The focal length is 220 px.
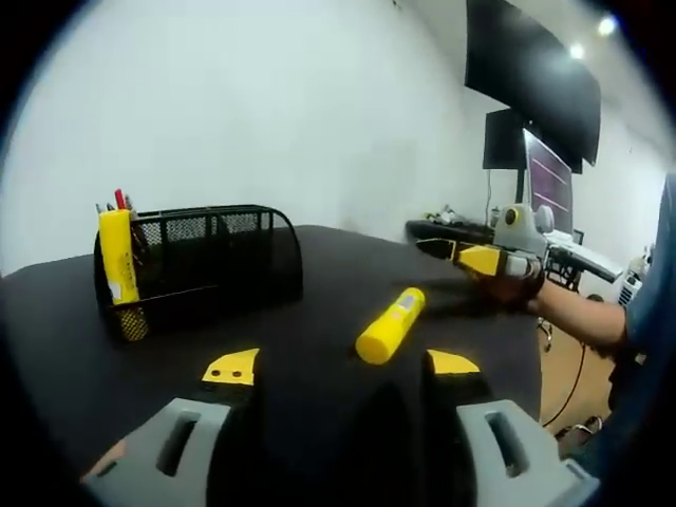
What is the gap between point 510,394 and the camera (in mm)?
110

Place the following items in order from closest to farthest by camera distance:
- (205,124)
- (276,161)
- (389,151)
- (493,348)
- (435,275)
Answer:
1. (493,348)
2. (435,275)
3. (205,124)
4. (276,161)
5. (389,151)

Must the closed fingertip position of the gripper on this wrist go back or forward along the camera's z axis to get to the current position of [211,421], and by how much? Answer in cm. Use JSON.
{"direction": "back", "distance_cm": 7.4}

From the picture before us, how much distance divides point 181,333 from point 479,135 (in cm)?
243.4

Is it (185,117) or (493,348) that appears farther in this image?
(185,117)

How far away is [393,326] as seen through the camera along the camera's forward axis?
172mm

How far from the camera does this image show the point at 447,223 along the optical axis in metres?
1.23

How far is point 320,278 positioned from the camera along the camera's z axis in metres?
0.33

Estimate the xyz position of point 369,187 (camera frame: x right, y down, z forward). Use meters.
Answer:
(0.112, -0.294, 0.946)

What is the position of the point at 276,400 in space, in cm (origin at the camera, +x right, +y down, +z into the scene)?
(-4.2, 9.2, 11.6)

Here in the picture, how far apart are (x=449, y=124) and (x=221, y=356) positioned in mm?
1844

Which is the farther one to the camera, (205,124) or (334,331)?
(205,124)

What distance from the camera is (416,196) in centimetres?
123.0

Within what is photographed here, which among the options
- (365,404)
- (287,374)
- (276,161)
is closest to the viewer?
(365,404)

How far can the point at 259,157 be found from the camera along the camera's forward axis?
582mm

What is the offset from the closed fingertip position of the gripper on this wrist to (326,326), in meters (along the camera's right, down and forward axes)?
(-0.013, 0.019, 0.085)

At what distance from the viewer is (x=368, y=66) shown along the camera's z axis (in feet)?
2.44

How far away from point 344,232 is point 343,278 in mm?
374

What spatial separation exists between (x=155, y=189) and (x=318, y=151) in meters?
0.54

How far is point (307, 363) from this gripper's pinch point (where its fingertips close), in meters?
0.05

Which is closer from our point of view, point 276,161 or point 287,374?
point 287,374

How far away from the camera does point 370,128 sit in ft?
2.82

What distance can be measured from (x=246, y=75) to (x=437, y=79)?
4.625 ft

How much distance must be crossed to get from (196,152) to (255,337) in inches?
20.44

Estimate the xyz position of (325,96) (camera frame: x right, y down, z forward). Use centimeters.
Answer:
(-6.3, -57.2, 66.5)

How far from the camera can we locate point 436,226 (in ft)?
3.78

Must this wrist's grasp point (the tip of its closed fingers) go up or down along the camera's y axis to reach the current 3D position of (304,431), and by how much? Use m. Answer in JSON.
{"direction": "down", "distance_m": 0.049}
